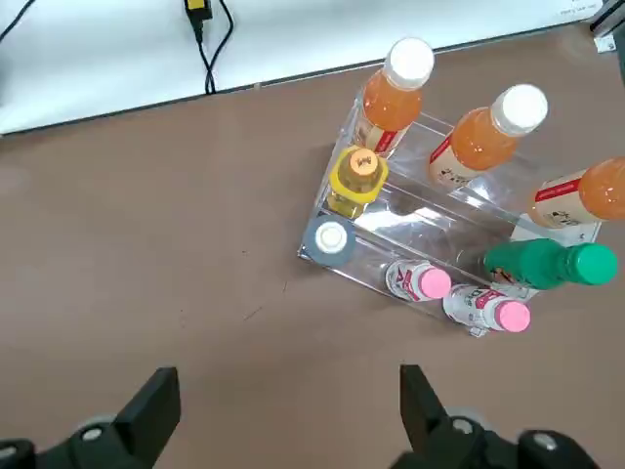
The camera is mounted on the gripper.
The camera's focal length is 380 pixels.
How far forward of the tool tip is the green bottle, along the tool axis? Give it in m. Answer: 0.301
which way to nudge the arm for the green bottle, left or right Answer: right
